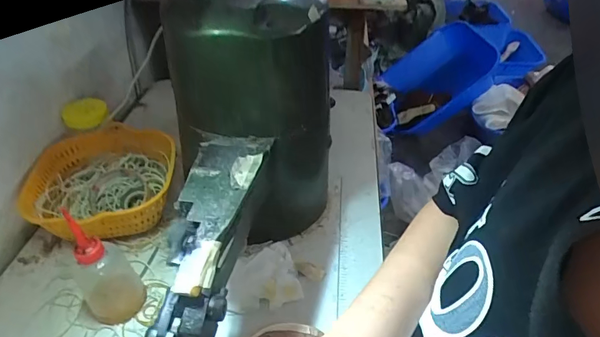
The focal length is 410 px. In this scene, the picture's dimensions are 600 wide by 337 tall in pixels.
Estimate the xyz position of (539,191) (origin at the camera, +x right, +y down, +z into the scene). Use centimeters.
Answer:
(13.2, 1.2, 22.5)

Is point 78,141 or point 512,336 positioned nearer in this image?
point 512,336

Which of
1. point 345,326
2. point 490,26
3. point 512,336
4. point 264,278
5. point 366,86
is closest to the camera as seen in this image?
point 512,336

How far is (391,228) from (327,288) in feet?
3.658

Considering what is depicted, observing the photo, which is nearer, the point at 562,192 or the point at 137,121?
the point at 562,192

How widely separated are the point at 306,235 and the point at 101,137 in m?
0.373

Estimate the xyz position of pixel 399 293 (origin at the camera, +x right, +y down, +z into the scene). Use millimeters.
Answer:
(79, 100, 328)

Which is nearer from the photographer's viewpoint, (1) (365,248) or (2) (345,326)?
(2) (345,326)

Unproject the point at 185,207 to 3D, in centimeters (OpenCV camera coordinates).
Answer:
(-11.7, 4.0, 41.8)

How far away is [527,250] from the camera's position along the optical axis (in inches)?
8.24

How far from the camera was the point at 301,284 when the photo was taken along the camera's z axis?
0.548m

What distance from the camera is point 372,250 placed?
2.006 ft

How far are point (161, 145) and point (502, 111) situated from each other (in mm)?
1527

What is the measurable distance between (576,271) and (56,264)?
60.4 cm

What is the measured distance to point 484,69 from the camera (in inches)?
79.05

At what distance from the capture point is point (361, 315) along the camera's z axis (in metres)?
0.319

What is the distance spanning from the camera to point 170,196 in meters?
0.631

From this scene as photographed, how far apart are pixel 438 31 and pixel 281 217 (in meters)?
1.548

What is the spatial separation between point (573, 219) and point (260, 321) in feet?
1.295

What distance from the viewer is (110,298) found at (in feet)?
1.567

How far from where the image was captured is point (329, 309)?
52.9 centimetres

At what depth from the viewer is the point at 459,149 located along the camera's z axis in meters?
1.709

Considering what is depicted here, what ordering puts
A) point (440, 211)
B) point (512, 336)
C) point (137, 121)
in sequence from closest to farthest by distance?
point (512, 336) → point (440, 211) → point (137, 121)
